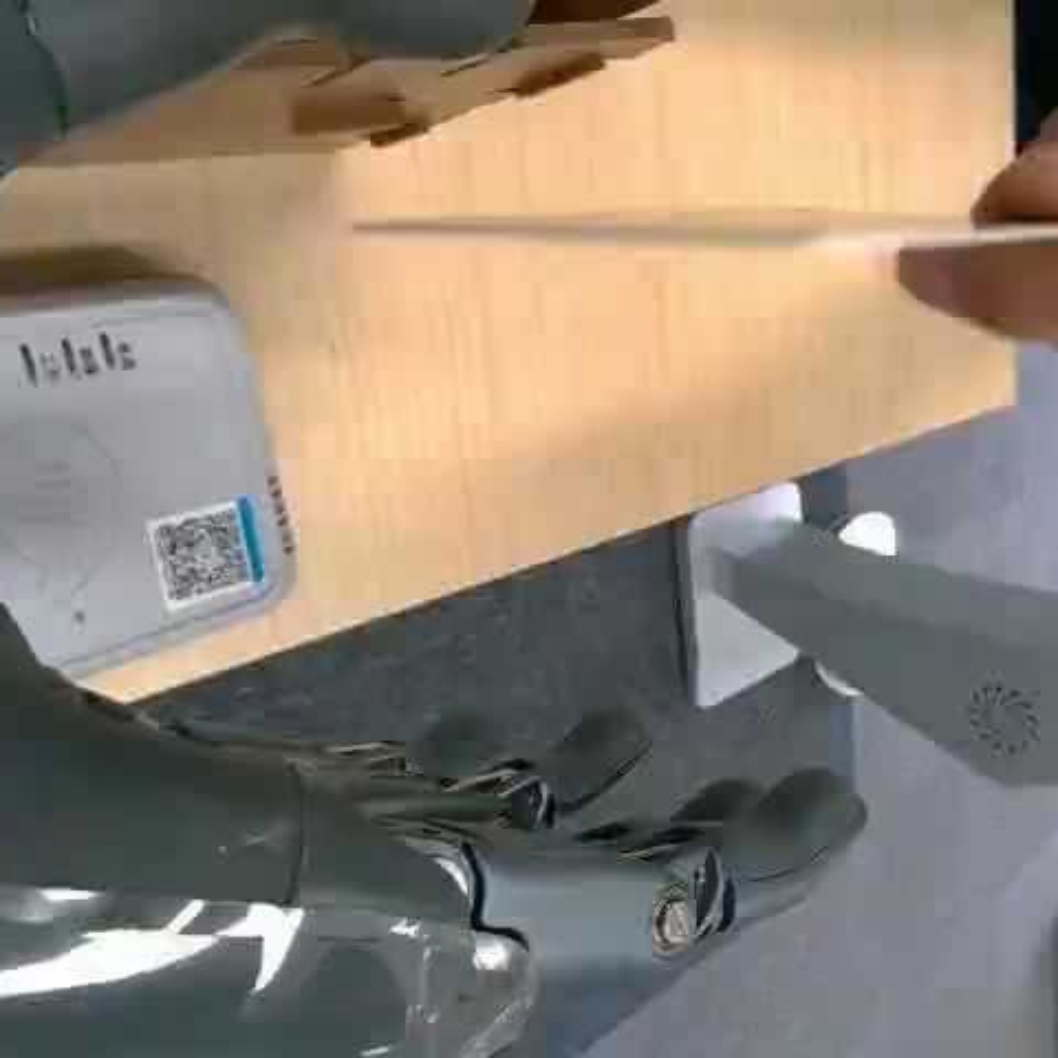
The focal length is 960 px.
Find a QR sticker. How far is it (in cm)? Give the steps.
Location: (199, 541)
Opposite edges: (159, 566), (251, 544)
Size in pixels = √((251 - 159)² + (566 - 544)²) = 95 px
Real size ≈ 2.2 cm
Distance = focal length × real size / size in pixels = 960 × 2.2 / 95 = 22.2 cm
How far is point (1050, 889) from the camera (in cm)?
272.3
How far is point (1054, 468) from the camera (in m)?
2.368
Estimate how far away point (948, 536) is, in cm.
203.4
